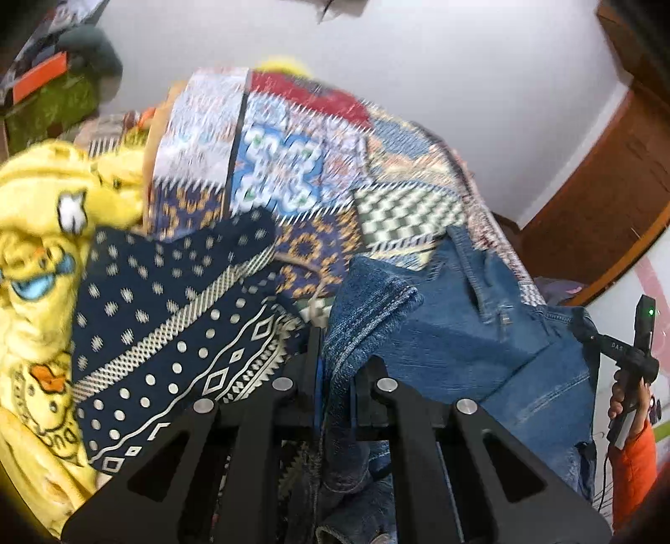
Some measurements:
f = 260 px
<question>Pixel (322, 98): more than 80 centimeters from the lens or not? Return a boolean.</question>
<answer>False</answer>
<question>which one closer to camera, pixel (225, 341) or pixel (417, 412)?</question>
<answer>Pixel (417, 412)</answer>
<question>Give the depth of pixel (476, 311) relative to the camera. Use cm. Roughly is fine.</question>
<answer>23 centimeters</answer>
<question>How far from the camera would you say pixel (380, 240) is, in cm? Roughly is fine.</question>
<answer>31 centimeters</answer>
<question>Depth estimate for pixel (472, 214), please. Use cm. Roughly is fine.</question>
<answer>47 centimeters</answer>
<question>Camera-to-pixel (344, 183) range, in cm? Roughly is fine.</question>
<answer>37 centimeters</answer>
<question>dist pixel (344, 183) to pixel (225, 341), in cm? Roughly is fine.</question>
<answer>28 centimeters</answer>
